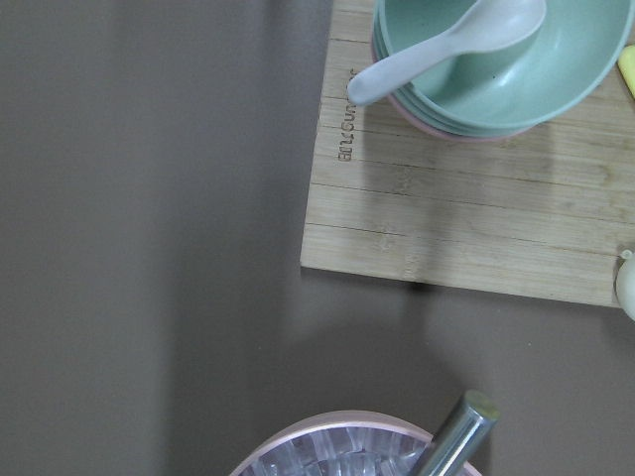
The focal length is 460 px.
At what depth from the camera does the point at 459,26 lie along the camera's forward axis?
271 mm

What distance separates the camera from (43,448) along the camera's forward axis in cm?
37.0

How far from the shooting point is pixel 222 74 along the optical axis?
0.369m

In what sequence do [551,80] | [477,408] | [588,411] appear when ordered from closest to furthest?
[477,408] → [551,80] → [588,411]

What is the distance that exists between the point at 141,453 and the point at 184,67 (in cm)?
31.2

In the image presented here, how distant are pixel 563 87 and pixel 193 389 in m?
0.334

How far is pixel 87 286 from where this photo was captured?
0.371m

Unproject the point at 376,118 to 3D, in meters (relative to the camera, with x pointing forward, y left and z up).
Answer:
(0.355, -0.045, 0.092)

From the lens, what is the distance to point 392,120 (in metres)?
0.355

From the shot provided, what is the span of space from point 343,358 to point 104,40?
12.71 inches

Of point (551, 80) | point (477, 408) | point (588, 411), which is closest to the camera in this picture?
point (477, 408)

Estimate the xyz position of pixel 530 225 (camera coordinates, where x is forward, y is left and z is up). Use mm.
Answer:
(350, -161, 8)

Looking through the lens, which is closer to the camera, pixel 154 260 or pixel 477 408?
pixel 477 408

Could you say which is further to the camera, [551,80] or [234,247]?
[234,247]

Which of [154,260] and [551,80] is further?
[154,260]

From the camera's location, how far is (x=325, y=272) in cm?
36.1

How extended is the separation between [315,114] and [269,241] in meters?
0.107

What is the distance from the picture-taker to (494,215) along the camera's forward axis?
0.351m

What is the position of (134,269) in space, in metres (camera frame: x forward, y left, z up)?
(0.369, 0.148, -0.026)

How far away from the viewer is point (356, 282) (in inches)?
14.18

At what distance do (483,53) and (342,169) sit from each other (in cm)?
12.7

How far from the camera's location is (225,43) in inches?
14.55

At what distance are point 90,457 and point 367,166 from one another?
321mm
